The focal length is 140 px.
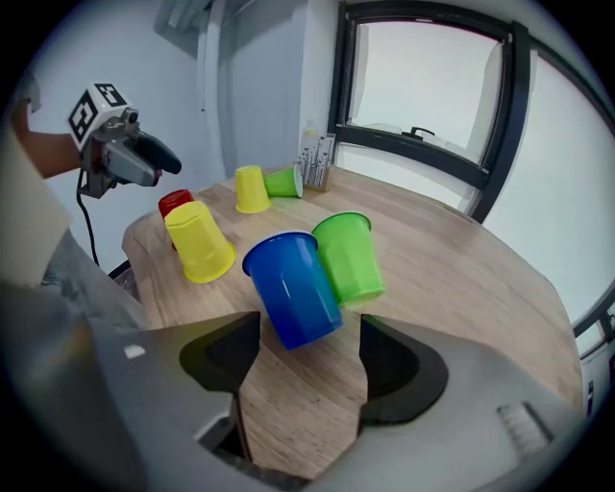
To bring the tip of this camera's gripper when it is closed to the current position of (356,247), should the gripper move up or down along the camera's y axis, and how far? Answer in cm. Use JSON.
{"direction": "up", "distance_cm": 4.9}

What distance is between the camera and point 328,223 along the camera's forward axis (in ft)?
0.452

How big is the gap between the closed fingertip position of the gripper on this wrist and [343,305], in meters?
0.040

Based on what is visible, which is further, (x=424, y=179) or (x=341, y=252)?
(x=424, y=179)

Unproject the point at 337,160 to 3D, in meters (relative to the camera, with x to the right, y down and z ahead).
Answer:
(0.187, -0.551, 0.887)

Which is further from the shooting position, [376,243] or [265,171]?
[265,171]

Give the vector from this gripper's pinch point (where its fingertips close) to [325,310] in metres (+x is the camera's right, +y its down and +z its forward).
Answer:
(0.018, -0.006, -0.012)

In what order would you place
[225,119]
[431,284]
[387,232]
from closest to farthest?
[431,284]
[387,232]
[225,119]

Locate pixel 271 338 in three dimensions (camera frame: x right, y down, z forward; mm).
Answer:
(-34, 85, 113)

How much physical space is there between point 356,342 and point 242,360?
0.097m

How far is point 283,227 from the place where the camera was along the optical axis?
235 millimetres

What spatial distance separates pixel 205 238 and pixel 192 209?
1.29 inches

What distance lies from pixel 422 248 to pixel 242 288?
280mm

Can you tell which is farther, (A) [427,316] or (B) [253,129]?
(B) [253,129]

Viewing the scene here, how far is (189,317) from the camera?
0.114 meters

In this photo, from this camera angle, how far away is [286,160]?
2.424 ft

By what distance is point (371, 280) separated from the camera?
109 millimetres

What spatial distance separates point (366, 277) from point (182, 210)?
190 mm

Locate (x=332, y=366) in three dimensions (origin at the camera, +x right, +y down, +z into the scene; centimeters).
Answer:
(1.8, 10.2, 9.7)

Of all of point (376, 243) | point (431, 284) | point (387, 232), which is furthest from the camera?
point (387, 232)

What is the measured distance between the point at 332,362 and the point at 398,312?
0.285 feet

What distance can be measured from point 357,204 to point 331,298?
0.268 meters

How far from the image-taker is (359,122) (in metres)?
0.693

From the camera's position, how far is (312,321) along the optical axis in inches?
3.56

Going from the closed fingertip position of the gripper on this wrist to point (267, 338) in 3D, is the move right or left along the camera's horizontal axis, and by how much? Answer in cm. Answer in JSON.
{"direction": "left", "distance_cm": 3.1}

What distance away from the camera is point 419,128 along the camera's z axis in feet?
1.700

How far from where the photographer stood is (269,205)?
0.285 m
